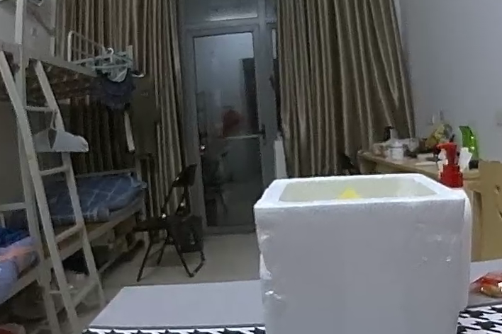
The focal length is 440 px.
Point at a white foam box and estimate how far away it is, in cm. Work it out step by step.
Pixel: (362, 259)
Edge pixels: (261, 281), (469, 270)
Size in pixels = sqrt((469 - 261)^2 + (281 - 270)^2) = 208 px
Actual size: about 17.5 cm
Depth = focal length * actual size / size in pixels = 440 * 17.5 / 208 = 37.0 cm
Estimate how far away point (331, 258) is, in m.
0.348
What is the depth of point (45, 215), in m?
1.641
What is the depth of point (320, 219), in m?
0.342
